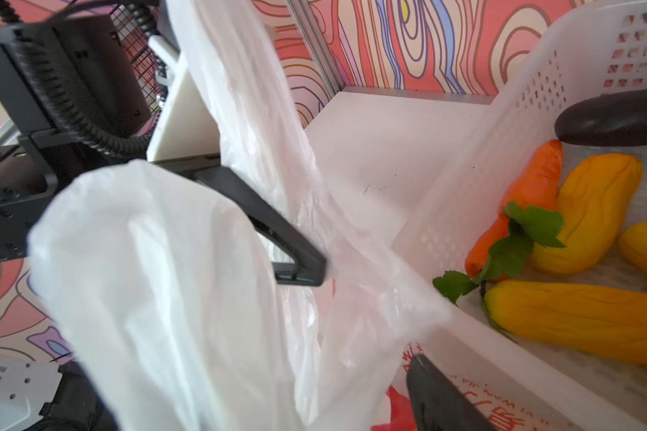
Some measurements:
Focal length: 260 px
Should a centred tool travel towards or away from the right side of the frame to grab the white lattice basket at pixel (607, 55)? Towards.
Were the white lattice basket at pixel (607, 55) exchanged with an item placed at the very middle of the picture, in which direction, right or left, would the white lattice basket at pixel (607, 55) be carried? Left.
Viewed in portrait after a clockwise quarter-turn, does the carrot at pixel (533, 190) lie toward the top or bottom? Bottom.
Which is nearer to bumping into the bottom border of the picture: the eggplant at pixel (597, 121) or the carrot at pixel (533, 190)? The carrot.
